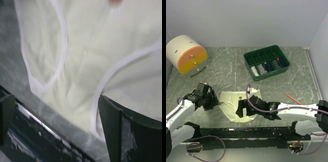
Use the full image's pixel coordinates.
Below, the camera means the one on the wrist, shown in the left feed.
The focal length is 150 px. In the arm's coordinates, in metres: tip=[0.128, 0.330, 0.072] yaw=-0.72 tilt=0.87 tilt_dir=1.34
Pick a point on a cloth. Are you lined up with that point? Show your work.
Cloth: at (126, 50)
Spot straight below the gripper: (80, 88)
Gap right in the picture ~ 0.056 m
Gap up in the picture ~ 0.051 m
Picture right, in the arm's axes = (cos(yaw), sin(yaw)) = (cos(-0.72), sin(-0.72)) = (0.752, -0.659)
Picture up, in the arm's axes = (-sin(yaw), cos(yaw)) = (0.659, 0.752)
Move = gap right * picture right + gap up * picture up = 0.056 * (0.752, -0.659) + 0.051 * (0.659, 0.752) = (0.076, 0.001) m
New position = tip + move = (0.128, 0.330) + (0.076, 0.001) = (0.204, 0.331) m
Distance to move = sqrt(0.076**2 + 0.001**2) = 0.076 m
Lined up (within 0.02 m)? 0.076 >= 0.02, so no
